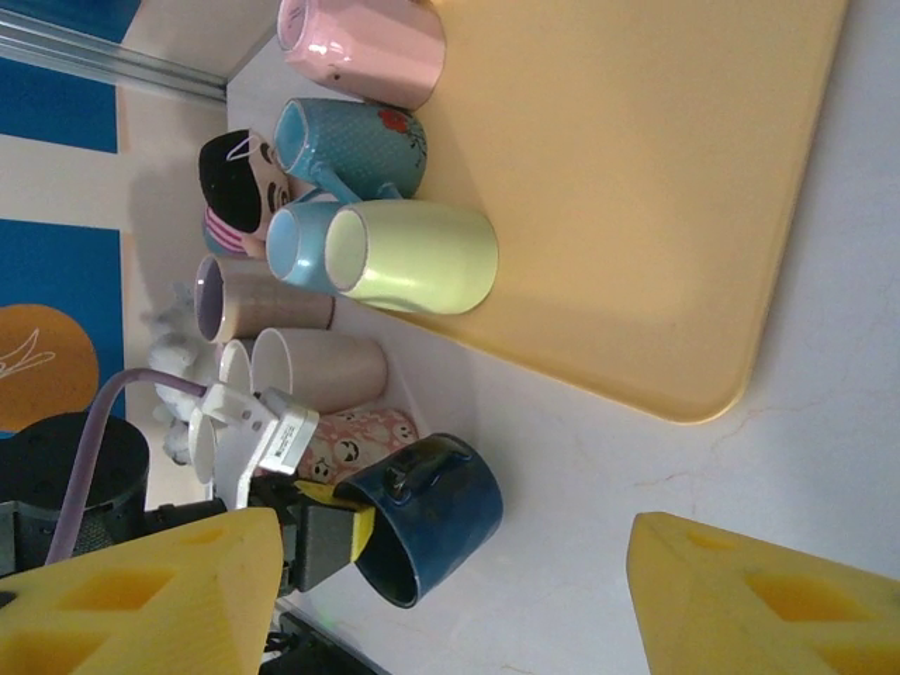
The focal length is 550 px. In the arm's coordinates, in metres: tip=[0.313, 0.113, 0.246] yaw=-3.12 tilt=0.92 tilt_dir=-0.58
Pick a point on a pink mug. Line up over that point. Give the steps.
Pink mug: pixel (376, 49)
Going straight down, the gripper lands at: (830, 412)
Gap right in the picture ≈ -0.268 m
Gap up in the picture ≈ 0.246 m
Picture right, in the arm's axes = (cos(yaw), sin(yaw)) = (cos(-3.12), sin(-3.12)) = (-1.000, -0.022)
Picture up, in the arm's axes = (-sin(yaw), cos(yaw)) = (0.022, -1.000)
Move = gap right × picture right + gap up × picture up = -0.268 × (-1.000, -0.022) + 0.246 × (0.022, -1.000) = (0.273, -0.240) m
New position = tip + move = (0.313, 0.113) + (0.273, -0.240) = (0.586, -0.127) m
Length of the move = √(0.273² + (-0.240)²) = 0.363 m
Already lined up (within 0.02 m)? 0.363 ≥ 0.02, so no
